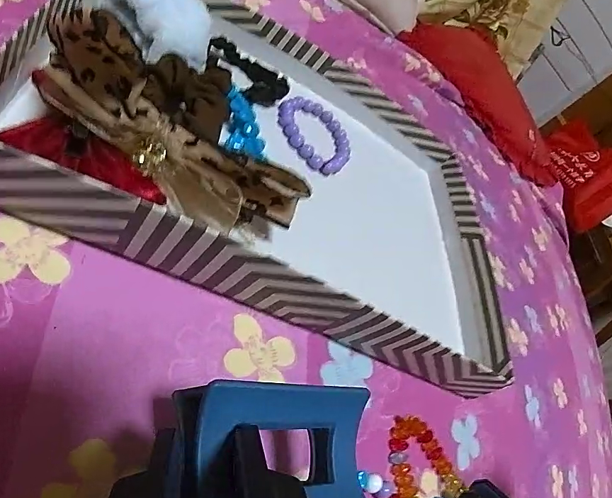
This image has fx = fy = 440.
Input: 9.3cm — is the spot at pixel x=389, y=348 closer than that to the camera? Yes or no?
Output: no
Input: Which lies at the greater depth: the spot at pixel x=78, y=15 or the spot at pixel x=482, y=467?
Output: the spot at pixel x=482, y=467
Input: Depth reading at the spot at pixel x=74, y=452? A rough figure will do.
Output: about 12cm
Input: The spot at pixel x=359, y=202 — depth? A rough figure will do.
Output: about 30cm
Input: 50cm: is the spot at pixel x=384, y=113 farther than that from the camera? Yes or no?
Output: no
Input: Report the depth value at the spot at pixel x=3, y=334. A rough figure will do.
Output: about 12cm
Input: How far are the spot at pixel x=78, y=15 and the spot at pixel x=384, y=113 from each other? A rough figure will do.
Output: about 28cm
Input: how far the spot at pixel x=74, y=452 from the spot at pixel x=482, y=467
A rough figure will do.
Output: about 26cm
